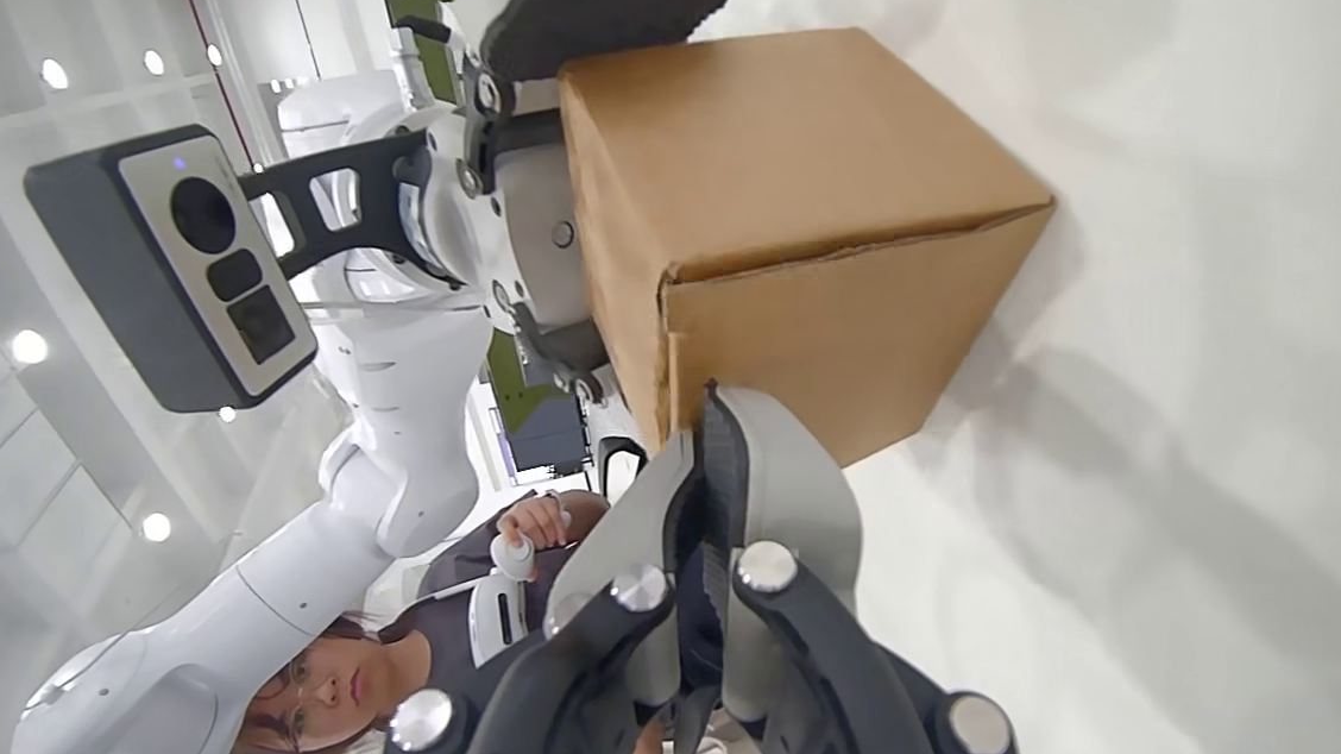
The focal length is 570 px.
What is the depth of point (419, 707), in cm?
7.1
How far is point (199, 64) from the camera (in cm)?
518.8
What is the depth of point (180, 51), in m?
4.975
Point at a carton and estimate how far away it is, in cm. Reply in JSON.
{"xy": [801, 214], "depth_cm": 10.4}
